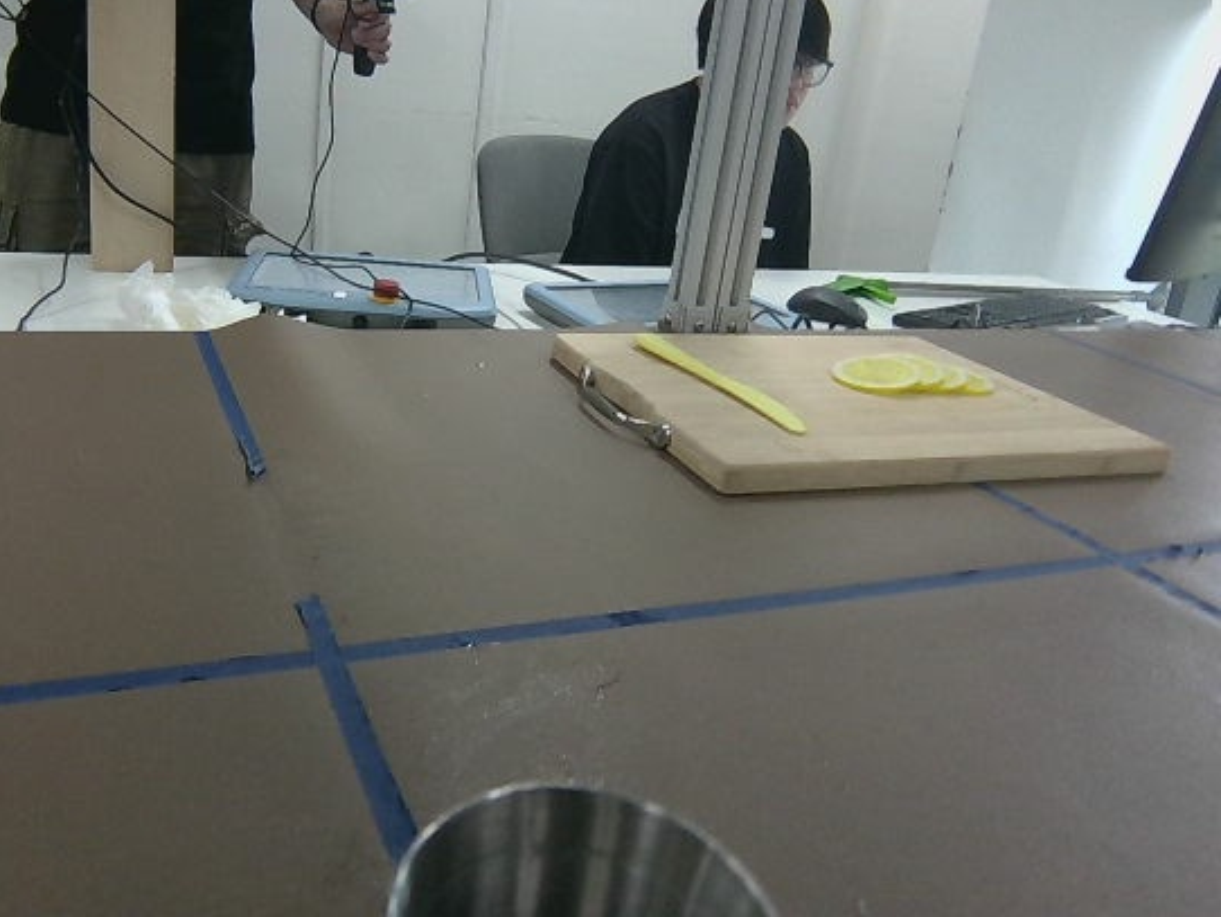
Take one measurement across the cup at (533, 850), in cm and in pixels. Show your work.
Physical span ≈ 5.8 cm
Edge pixels: (408, 850), (724, 850)
Apparent span = 724 - 408 = 316 px
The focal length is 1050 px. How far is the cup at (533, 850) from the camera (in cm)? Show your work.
Distance = focal length · physical span / apparent span = 1050 · 5.8 / 316 = 19.3 cm
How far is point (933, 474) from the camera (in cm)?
59.2
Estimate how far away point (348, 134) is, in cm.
261.8
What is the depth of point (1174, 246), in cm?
116.0
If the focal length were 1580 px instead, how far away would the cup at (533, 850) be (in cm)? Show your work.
Distance = focal length · physical span / apparent span = 1580 · 5.8 / 316 = 29.0 cm
